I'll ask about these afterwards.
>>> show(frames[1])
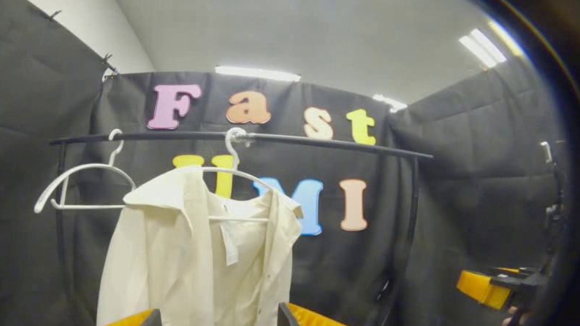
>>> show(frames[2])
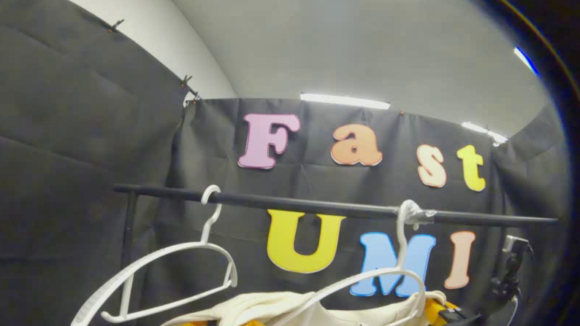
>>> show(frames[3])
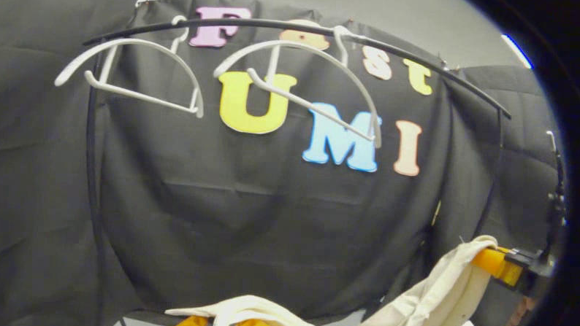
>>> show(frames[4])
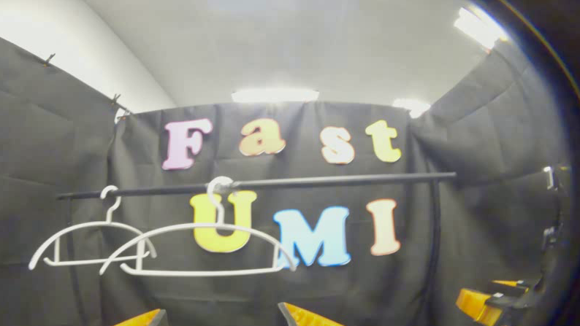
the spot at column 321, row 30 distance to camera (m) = 2.097
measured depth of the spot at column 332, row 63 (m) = 2.635
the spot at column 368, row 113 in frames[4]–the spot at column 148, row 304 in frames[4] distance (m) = 1.662
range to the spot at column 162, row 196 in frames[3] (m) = 0.899
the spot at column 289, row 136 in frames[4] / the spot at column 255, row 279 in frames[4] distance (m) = 0.838
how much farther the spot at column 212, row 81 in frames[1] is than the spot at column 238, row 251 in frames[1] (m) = 0.876
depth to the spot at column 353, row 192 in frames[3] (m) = 1.087
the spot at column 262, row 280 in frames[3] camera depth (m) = 1.031
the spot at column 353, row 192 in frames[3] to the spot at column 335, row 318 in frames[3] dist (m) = 0.992
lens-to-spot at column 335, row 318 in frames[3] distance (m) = 1.223
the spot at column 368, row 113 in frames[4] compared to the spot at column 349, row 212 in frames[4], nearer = spot at column 349, row 212 in frames[4]
